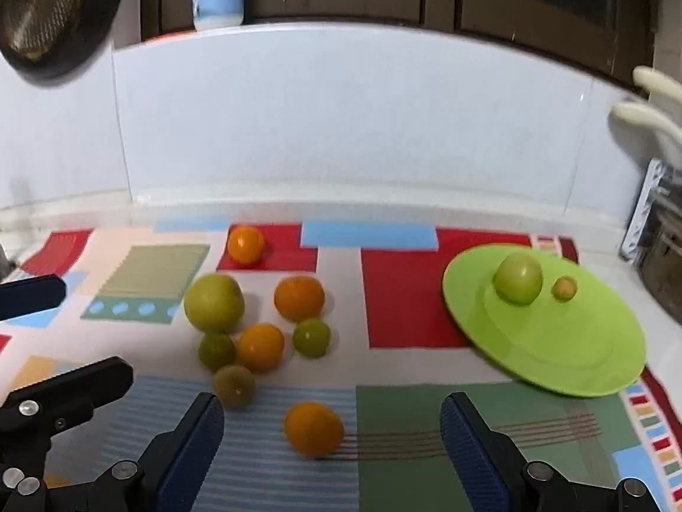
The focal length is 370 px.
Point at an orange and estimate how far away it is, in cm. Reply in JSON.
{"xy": [314, 430], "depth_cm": 19.3}
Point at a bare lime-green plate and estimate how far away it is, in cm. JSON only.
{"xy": [580, 348], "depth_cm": 27.3}
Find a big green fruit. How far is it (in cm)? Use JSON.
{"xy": [213, 302], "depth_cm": 26.5}
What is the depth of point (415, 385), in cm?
25.1
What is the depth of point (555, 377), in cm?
23.7
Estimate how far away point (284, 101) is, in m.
0.356
